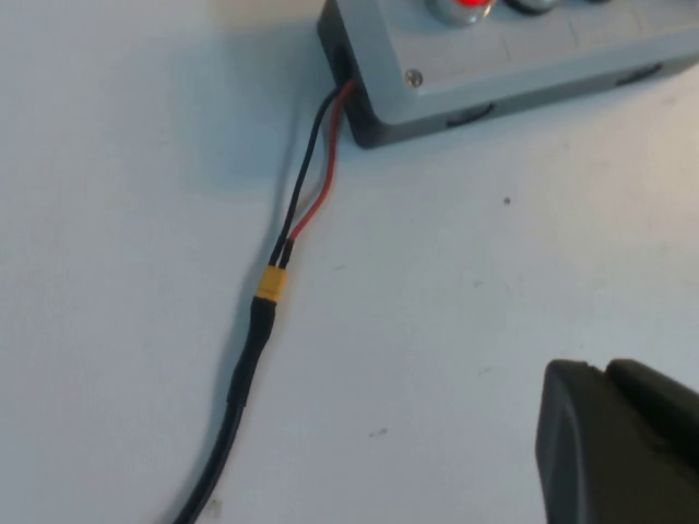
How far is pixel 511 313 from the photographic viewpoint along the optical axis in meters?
0.316

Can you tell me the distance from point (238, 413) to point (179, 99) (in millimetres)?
144

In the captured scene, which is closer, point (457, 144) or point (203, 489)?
point (203, 489)

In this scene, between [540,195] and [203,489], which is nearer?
[203,489]

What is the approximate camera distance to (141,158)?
0.294 metres

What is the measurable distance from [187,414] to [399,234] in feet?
0.410

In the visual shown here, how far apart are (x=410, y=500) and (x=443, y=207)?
0.136 metres

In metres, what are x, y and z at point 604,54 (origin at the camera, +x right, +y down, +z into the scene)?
(0.110, -0.091, 0.281)

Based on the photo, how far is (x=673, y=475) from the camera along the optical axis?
0.267 feet

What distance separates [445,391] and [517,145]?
0.130 meters

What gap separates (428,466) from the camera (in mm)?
294

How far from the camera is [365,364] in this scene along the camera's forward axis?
0.296 metres

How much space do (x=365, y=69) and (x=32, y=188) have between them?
0.148 metres

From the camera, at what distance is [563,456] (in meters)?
0.103

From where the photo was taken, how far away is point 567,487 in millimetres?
100

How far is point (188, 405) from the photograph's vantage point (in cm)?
27.7

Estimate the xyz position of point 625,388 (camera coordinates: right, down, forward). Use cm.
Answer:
(4.4, 1.8, 10.4)

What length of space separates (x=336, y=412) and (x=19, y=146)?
0.580 ft

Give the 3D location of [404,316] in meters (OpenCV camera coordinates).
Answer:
(0.029, 0.021, 0.305)

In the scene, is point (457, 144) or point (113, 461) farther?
point (457, 144)

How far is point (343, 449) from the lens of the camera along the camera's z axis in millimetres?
287
